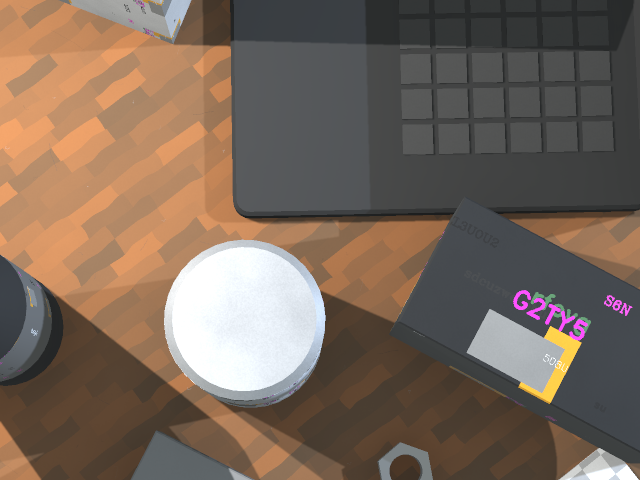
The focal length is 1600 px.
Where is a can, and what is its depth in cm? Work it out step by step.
Pixel: (245, 323)
Endpoints: (177, 276), (314, 367)
Size in pixels = sqrt((314 - 177)^2 + (367 - 276)^2) = 164 px
Real size ≈ 7.5 cm
Distance = focal length * real size / size in pixels = 1600 * 7.5 / 164 = 73.2 cm
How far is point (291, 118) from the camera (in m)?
0.845
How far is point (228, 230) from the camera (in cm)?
84.9
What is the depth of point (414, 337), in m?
0.791
